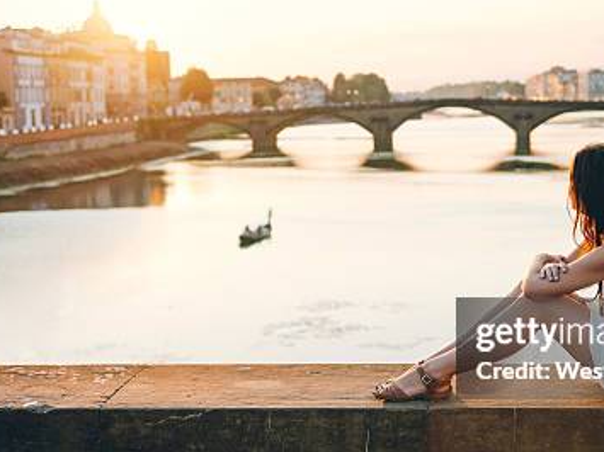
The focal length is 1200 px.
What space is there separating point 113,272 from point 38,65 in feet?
145

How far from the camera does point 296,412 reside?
3.04 metres

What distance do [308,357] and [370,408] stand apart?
388 inches

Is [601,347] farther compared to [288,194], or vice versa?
[288,194]

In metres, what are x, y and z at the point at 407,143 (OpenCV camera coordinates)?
(6.23, -4.88, 70.55)

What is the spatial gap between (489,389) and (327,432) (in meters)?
0.45

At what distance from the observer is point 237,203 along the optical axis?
3251 centimetres

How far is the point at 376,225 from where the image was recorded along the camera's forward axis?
2603cm

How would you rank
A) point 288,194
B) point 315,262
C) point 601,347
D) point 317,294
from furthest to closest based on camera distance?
1. point 288,194
2. point 315,262
3. point 317,294
4. point 601,347

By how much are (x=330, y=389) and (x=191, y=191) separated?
111 ft

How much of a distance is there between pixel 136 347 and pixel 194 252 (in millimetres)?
8951

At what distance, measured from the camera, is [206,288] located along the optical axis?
18028 mm

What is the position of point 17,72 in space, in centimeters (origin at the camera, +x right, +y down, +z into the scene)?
(-1357, -737, 5805)

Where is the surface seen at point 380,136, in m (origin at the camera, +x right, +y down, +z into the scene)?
(3.96, -4.53, 60.53)

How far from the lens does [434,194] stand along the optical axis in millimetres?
33982

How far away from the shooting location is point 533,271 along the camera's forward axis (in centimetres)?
307

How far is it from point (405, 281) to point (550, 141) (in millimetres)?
51997

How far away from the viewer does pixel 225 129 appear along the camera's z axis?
7945 centimetres

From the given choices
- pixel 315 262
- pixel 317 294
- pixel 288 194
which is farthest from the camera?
pixel 288 194

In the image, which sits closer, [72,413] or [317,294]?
[72,413]

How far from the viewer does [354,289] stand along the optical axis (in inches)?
673

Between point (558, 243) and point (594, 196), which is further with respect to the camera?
point (558, 243)

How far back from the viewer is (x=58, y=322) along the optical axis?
15.6 metres
